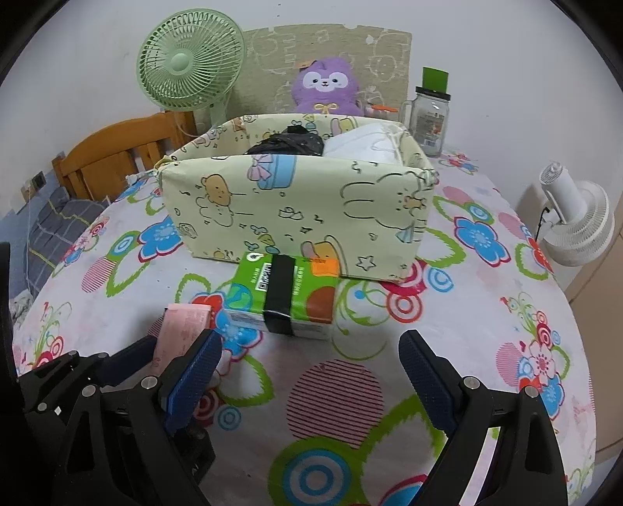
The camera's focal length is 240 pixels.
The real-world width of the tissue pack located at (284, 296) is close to 6.9 cm.
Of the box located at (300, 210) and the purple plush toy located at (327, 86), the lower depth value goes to the box.
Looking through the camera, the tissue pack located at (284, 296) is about 15.1 cm away.
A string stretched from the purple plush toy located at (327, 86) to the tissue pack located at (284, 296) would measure 43.6 cm.
